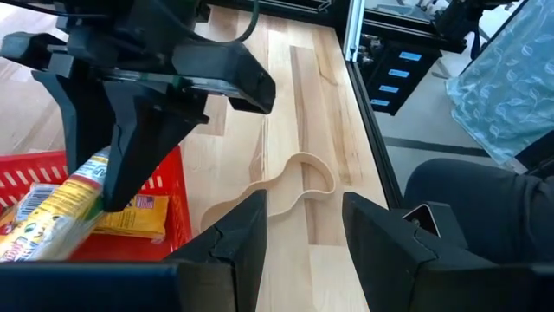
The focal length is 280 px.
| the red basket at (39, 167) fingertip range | 0.206 m |
